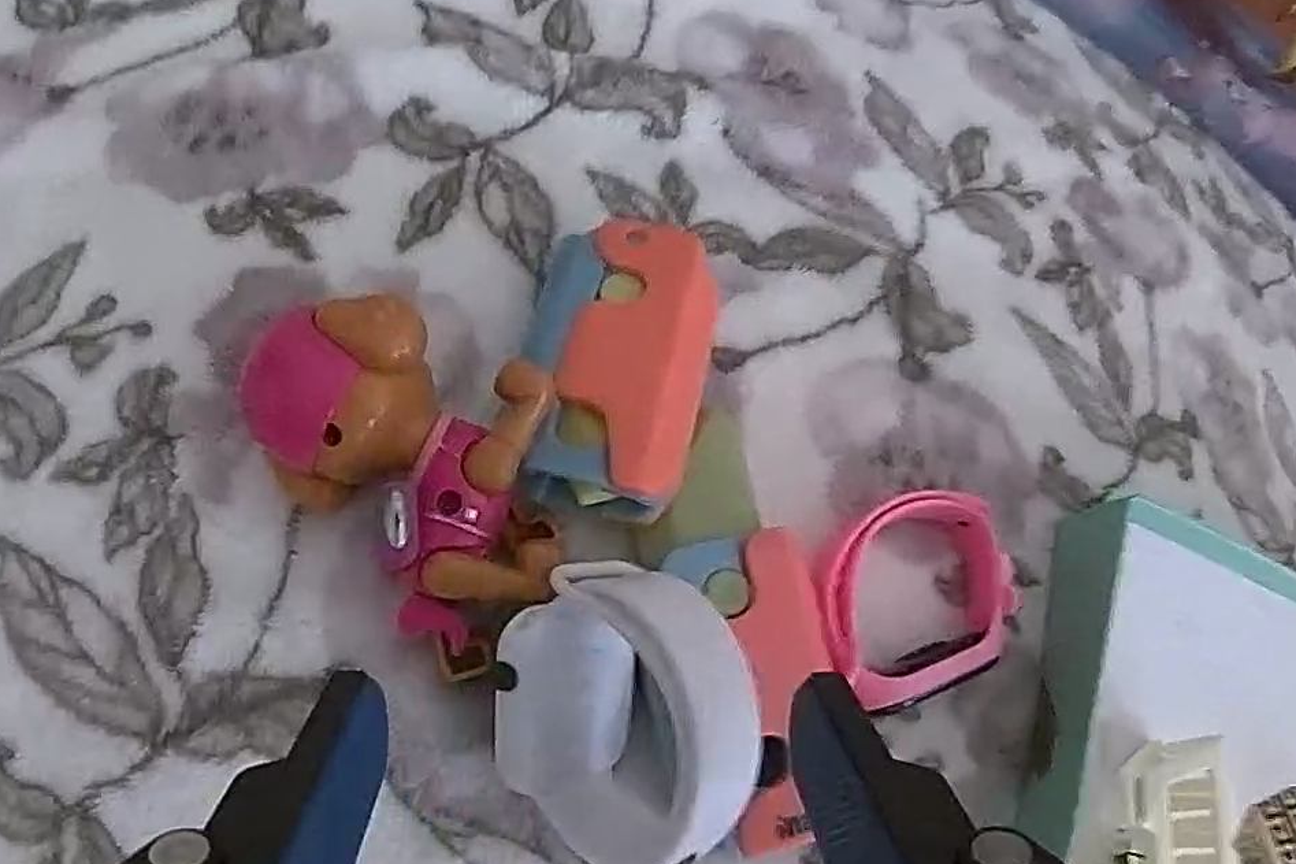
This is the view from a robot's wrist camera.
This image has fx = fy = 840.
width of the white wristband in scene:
2.2 inches
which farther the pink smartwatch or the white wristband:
the pink smartwatch
